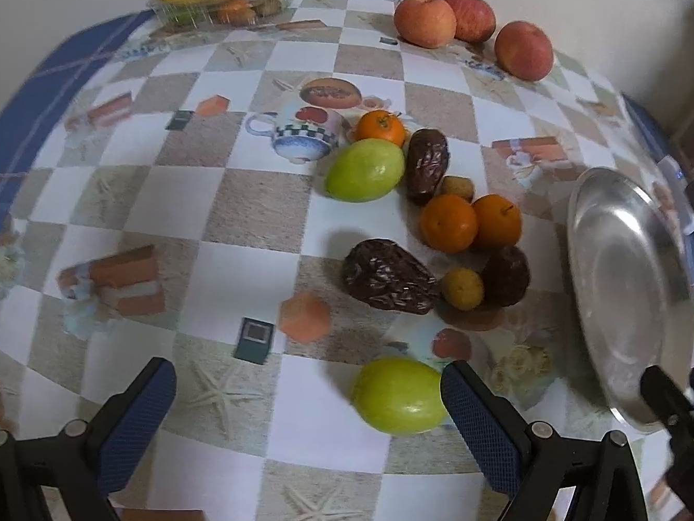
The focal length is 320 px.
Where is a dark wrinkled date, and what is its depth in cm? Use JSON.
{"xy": [382, 275], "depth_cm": 15.8}
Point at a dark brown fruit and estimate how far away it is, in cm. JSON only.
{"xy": [506, 275], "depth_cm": 15.4}
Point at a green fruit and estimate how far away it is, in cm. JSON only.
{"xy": [396, 395], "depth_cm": 13.0}
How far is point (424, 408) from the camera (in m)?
0.13
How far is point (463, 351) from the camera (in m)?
0.17
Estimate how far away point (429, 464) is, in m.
0.14
